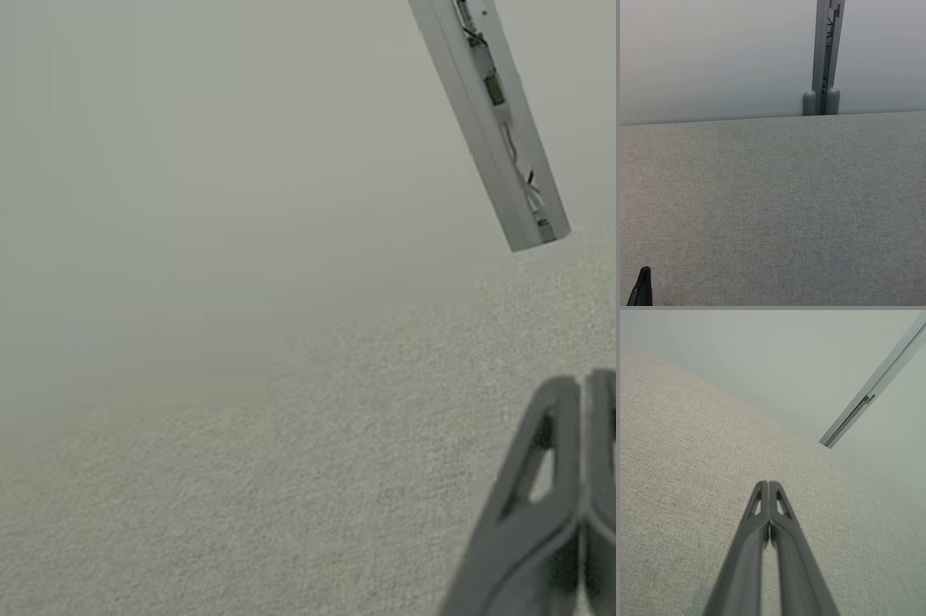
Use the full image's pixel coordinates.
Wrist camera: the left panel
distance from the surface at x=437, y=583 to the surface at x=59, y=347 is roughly 809 millimetres
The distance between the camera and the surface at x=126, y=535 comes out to 390 millimetres.
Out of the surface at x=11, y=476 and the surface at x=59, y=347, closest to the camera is the surface at x=11, y=476.
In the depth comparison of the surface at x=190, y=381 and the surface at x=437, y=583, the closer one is the surface at x=437, y=583.
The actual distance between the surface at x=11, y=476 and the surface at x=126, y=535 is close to 157 millimetres.
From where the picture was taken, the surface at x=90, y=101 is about 857 millimetres away.
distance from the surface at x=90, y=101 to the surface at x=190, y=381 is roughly 427 millimetres
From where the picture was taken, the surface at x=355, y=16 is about 749 millimetres away.
